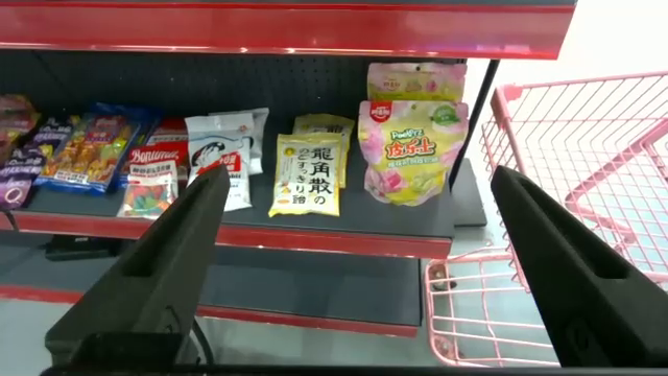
**Question:** Could you figure out which of the pink pouch near (410, 146) and pixel (317, 349) is farther away?
**Answer:** pixel (317, 349)

**Question:** How far from the camera would you say pixel (65, 73) is?
**Answer:** 75.0 centimetres

**Question:** How far away from the viewer does pixel (34, 323) sit?
**Answer:** 102.7 centimetres

